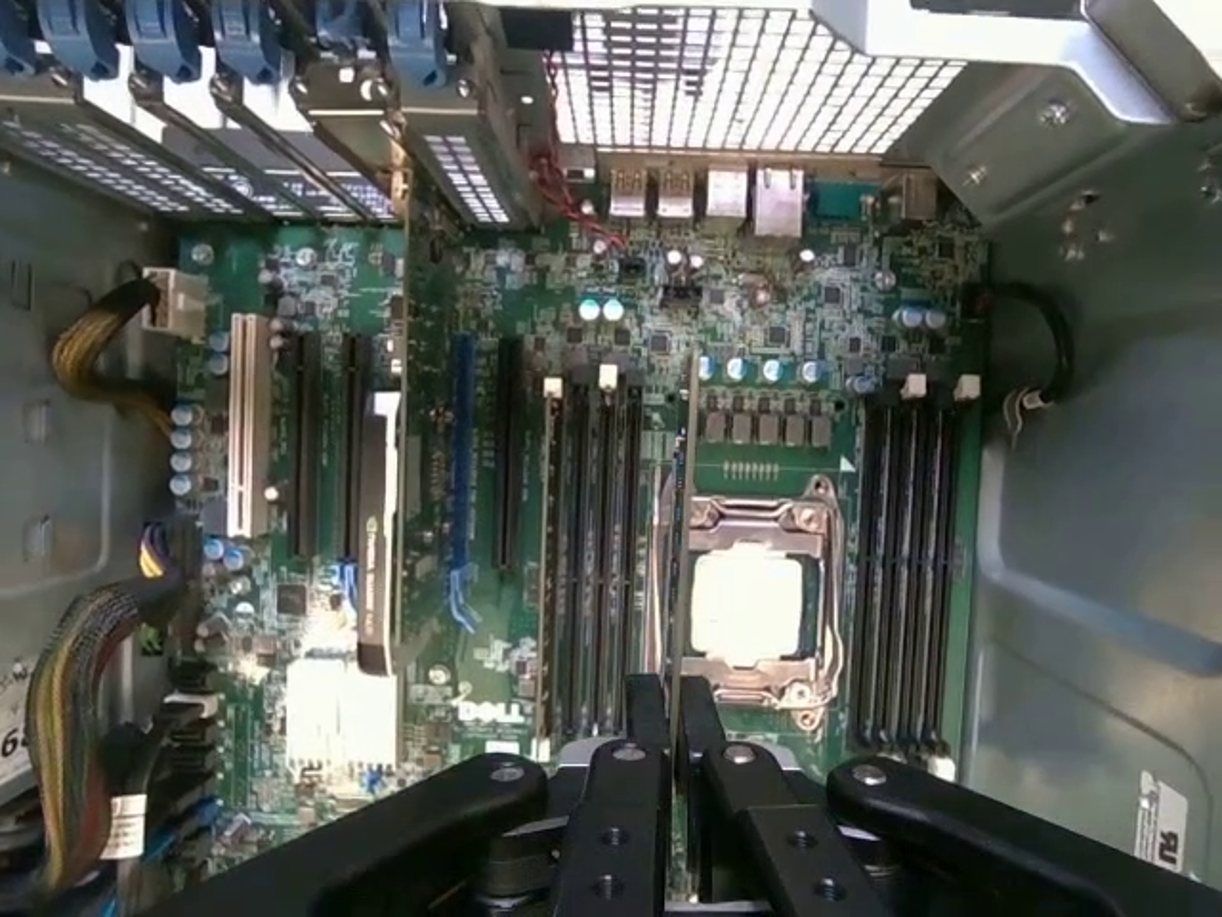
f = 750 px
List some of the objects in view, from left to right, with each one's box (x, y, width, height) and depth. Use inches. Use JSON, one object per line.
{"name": "blue plastic latch", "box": [126, 0, 76, 84], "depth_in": 6.8}
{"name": "green motherboard", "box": [174, 185, 813, 684], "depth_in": 11.0}
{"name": "blue plastic latch", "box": [212, 0, 71, 84], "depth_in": 6.7}
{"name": "black RAM slot", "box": [286, 334, 37, 224], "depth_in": 11.3}
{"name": "black RAM slot", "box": [336, 334, 36, 228], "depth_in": 11.4}
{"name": "blue plastic latch", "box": [388, 0, 61, 90], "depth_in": 6.9}
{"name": "black RAM slot", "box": [495, 338, 30, 233], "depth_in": 11.6}
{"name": "red wire", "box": [531, 52, 95, 196], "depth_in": 10.7}
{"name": "black RAM slot", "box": [537, 399, 30, 338], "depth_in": 11.6}
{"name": "black RAM slot", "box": [559, 384, 33, 357], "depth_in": 11.7}
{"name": "black RAM slot", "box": [590, 392, 32, 340], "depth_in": 11.8}
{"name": "black RAM slot", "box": [611, 386, 32, 346], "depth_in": 11.6}
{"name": "black RAM slot", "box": [850, 405, 36, 342], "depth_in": 11.7}
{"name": "black RAM slot", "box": [873, 407, 38, 340], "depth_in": 11.5}
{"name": "black RAM slot", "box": [897, 403, 39, 348], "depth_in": 11.6}
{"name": "black RAM slot", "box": [922, 409, 38, 344], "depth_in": 11.5}
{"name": "black cable", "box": [980, 281, 97, 124], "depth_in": 9.7}

